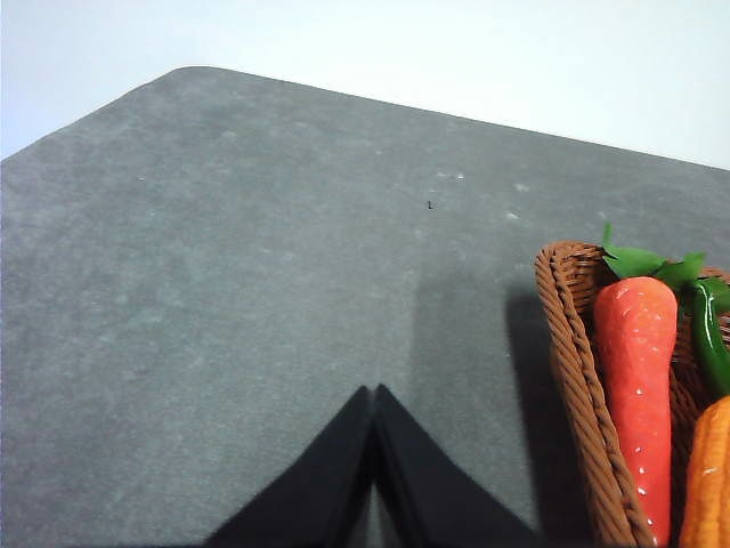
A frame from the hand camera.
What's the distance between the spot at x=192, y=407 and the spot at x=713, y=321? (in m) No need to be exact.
~0.29 m

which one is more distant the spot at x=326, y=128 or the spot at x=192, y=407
the spot at x=326, y=128

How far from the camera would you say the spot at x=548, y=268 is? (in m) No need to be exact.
~0.30 m

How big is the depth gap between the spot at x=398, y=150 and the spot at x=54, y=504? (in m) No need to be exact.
~0.38 m

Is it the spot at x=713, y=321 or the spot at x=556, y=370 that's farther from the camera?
the spot at x=713, y=321

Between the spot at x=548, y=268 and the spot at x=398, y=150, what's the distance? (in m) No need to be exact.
~0.33 m

